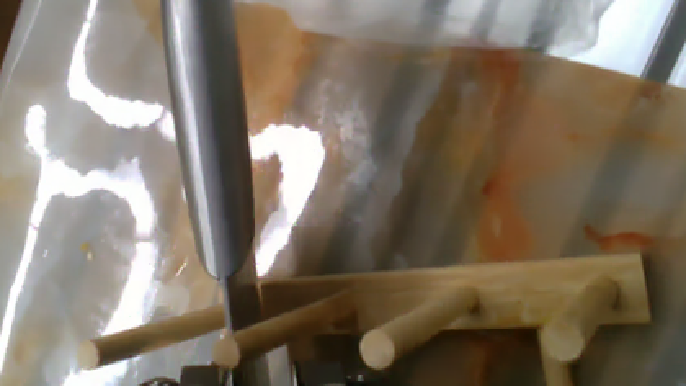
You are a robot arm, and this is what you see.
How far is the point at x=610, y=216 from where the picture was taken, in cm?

25.4 centimeters

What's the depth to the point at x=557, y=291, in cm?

24.5 centimeters

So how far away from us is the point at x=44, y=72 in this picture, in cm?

33.7 centimeters

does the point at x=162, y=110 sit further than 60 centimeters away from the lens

no

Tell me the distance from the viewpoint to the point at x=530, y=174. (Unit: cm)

26.4 centimeters

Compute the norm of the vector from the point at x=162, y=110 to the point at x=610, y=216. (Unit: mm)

182 millimeters

